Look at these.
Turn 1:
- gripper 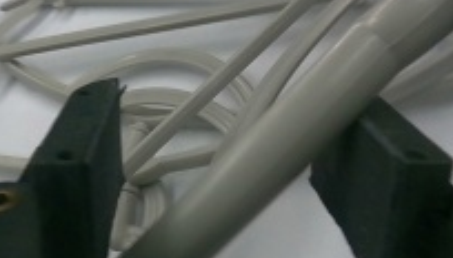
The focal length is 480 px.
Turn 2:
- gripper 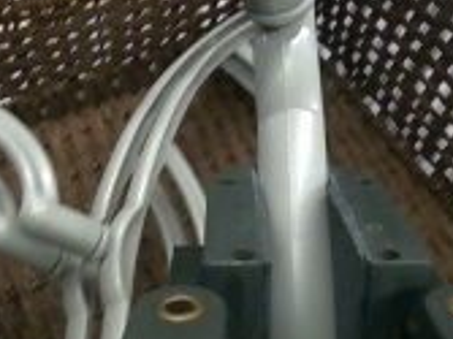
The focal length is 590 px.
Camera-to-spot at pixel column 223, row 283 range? 3.1 inches
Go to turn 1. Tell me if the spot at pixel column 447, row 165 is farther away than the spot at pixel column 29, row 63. no
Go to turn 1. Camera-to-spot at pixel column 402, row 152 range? 3.0 inches
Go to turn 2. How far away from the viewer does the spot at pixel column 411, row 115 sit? 12.4 inches
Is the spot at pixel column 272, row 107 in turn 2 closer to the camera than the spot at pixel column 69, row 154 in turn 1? no
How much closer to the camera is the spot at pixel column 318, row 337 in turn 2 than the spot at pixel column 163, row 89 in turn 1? 6.8 inches
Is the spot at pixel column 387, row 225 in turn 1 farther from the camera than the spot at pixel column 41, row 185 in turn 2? no
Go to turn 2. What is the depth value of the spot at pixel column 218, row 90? 13.6 inches
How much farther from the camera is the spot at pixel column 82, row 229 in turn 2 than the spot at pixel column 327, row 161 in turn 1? 3.3 inches
